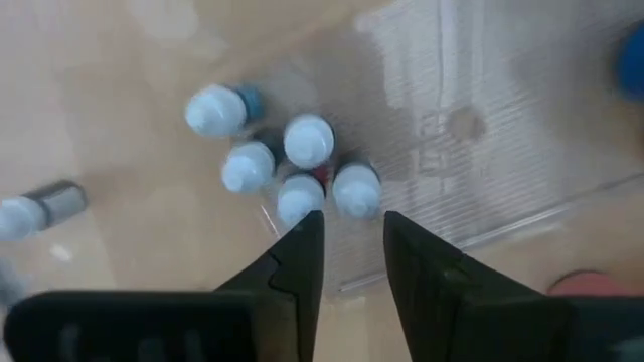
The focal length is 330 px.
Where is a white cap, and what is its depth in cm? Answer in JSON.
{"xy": [309, 140], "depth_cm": 11.0}
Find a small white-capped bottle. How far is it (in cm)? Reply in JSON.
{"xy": [356, 189], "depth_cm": 11.3}
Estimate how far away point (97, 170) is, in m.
0.158
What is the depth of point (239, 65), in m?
0.141
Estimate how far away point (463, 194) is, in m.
0.152
